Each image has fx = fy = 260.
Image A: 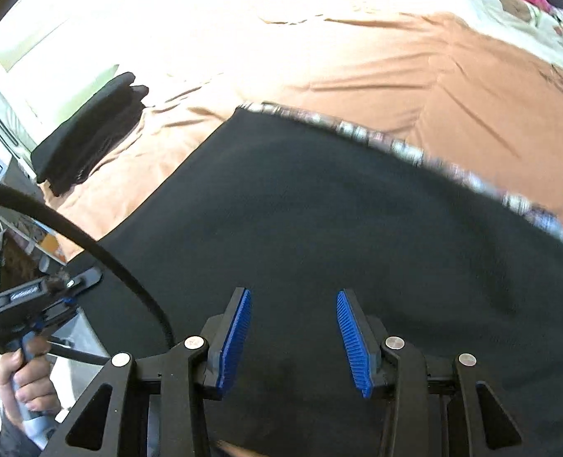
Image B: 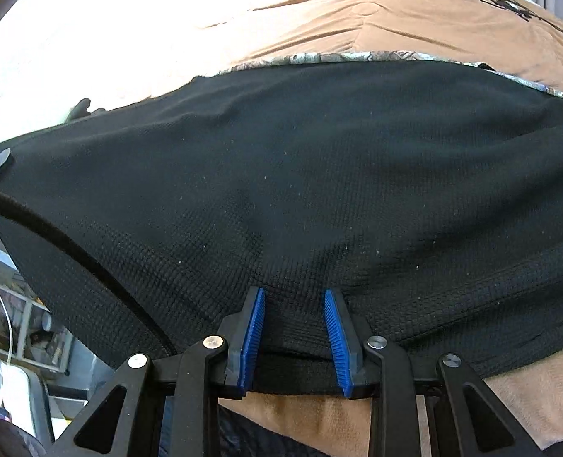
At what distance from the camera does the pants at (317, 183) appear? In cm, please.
15.2 centimeters.
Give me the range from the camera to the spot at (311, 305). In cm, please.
12.5 centimeters.
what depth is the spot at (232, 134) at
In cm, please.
18.7 centimeters.
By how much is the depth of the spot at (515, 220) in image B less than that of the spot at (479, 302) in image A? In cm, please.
5.1 centimeters.
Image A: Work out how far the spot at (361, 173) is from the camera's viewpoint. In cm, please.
23.6 centimeters.
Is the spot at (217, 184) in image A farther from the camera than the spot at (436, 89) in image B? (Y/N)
Y.
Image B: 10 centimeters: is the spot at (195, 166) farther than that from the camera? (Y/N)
Y.
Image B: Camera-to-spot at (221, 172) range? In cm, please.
16.7 centimeters.
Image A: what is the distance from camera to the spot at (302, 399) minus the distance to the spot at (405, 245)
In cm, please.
-3.9 centimeters.
